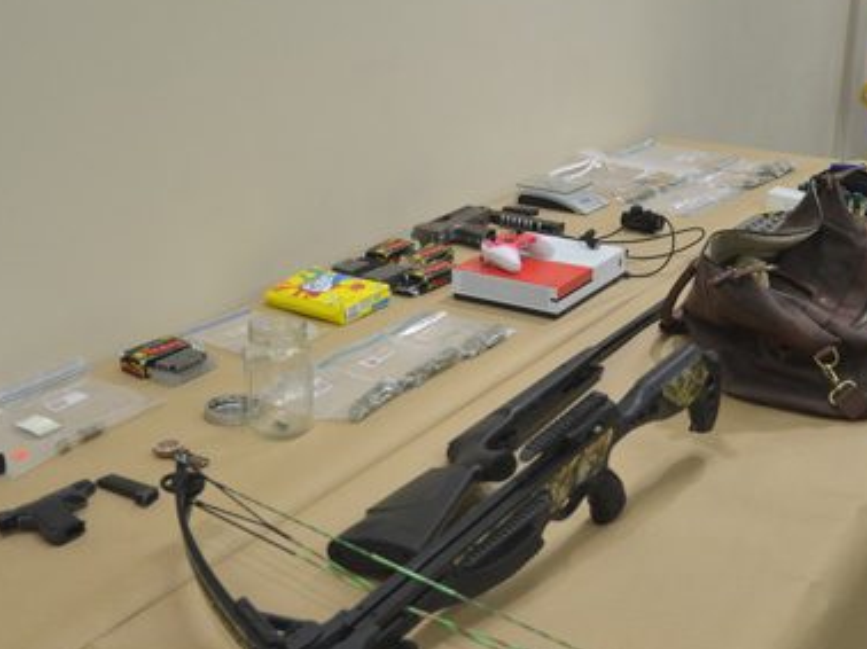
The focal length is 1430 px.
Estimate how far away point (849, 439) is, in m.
2.00
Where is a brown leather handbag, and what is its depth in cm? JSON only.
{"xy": [808, 313], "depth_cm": 209.8}
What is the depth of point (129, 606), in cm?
164.1
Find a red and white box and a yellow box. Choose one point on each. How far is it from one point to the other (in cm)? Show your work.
Red and white box: pixel (542, 278), depth ≈ 239.0 cm
Yellow box: pixel (329, 296), depth ≈ 236.3 cm
Offset across the image ≈ 35.6 cm
Depth offset = 239.0 − 236.3 = 2.7 cm
Distance = √(offset across the image² + depth offset²) = √(35.6² + 2.7²) = 35.7 cm
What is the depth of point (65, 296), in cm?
213.8
